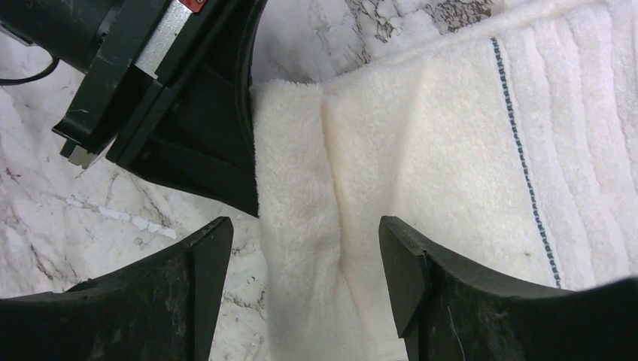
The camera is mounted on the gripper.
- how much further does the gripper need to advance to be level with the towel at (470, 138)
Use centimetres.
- 5.4cm
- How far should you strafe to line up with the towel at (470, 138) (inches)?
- Right by 3.6in
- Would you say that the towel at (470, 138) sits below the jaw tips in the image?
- No
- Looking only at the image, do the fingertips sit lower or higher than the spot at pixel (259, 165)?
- Lower
